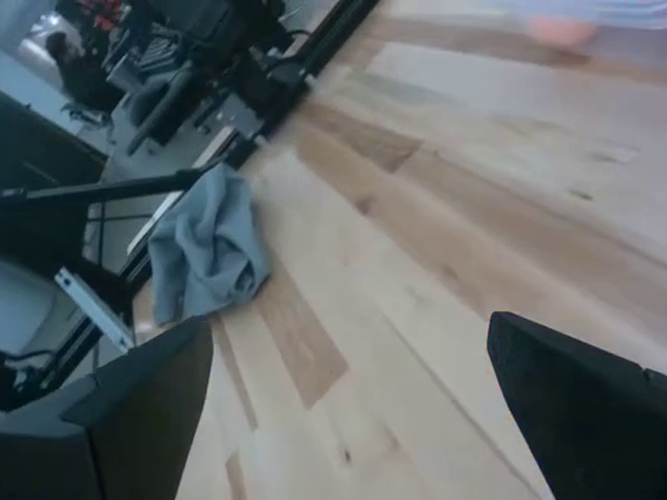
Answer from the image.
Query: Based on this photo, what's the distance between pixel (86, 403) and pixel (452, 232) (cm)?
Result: 29.3 cm.
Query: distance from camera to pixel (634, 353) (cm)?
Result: 21.7 cm.
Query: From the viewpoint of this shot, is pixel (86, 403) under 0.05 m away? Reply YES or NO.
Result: NO.
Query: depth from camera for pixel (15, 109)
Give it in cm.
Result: 430.5 cm.
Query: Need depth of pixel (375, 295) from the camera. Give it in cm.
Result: 34.4 cm.
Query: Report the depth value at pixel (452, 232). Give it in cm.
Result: 32.7 cm.
